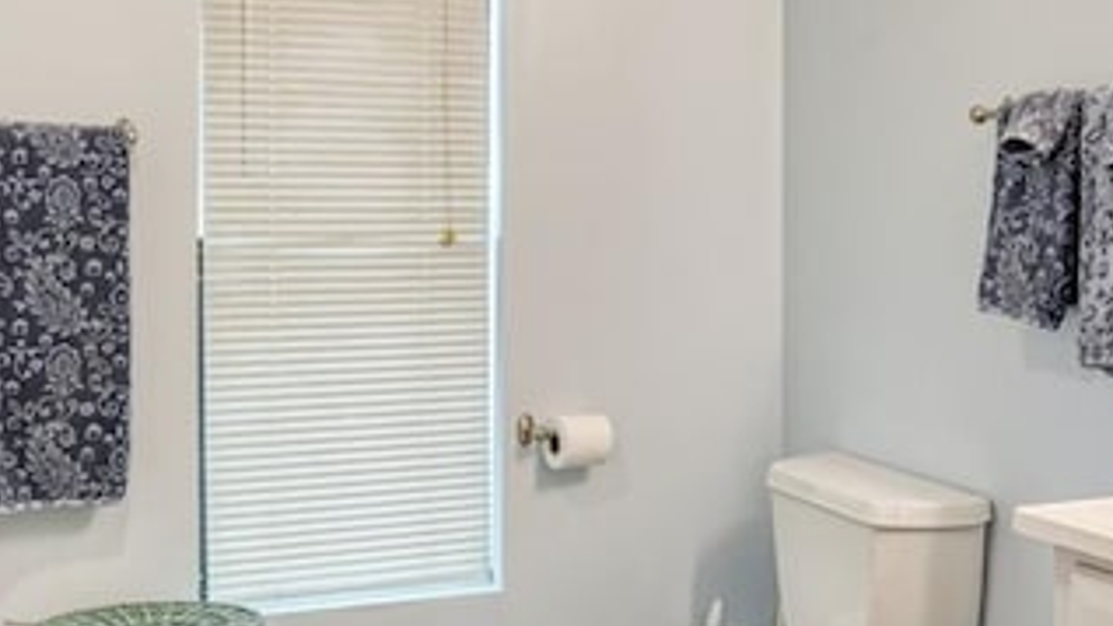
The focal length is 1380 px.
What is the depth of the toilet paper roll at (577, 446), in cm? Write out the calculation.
Endpoints: (539, 442), (615, 442)
Actual size ~ 15.3 cm
Size in the image = 615 - 539 = 76 px
Depth = focal length * actual size / size in the image = 1380 * 15.3 / 76 = 277.8 cm
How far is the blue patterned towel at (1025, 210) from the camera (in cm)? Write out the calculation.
Endpoints: (1039, 90), (1027, 323)
Actual size ~ 36.0 cm
Size in the image = sqrt((1039 - 1027)**2 + (323 - 90)**2) = 233 px
Depth = focal length * actual size / size in the image = 1380 * 36.0 / 233 = 213.2 cm
